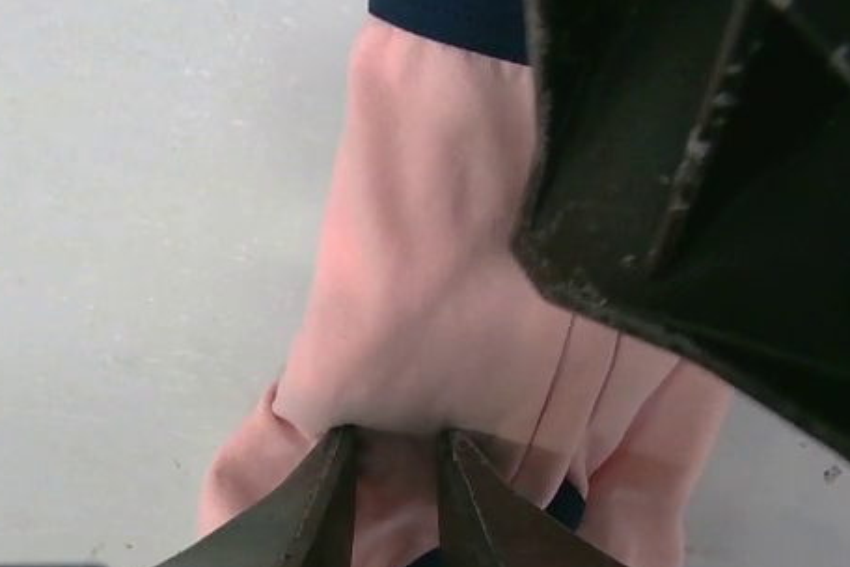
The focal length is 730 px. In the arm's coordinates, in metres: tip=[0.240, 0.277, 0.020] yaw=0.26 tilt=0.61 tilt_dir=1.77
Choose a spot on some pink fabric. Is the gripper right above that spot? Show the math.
Pink fabric: pixel (425, 336)
Where the gripper would land: (394, 443)
Offset right in the image ≈ 0.006 m
Offset up in the image ≈ 0.024 m
Image right, in the arm's axes = (cos(yaw), sin(yaw)) = (cos(0.26), sin(0.26)) = (0.966, 0.257)
Image up, in the arm's axes = (-sin(yaw), cos(yaw)) = (-0.257, 0.966)
Move = offset right × image right + offset up × image up = 0.006 × (0.966, 0.257) + 0.024 × (-0.257, 0.966) = (0.000, 0.025) m
Target = tip + move = (0.240, 0.277) + (0.000, 0.025) = (0.240, 0.302) m
Distance to move = √(0.000² + 0.025²) = 0.025 m
Lined up (within 0.02 m)? 0.025 ≥ 0.02, so no
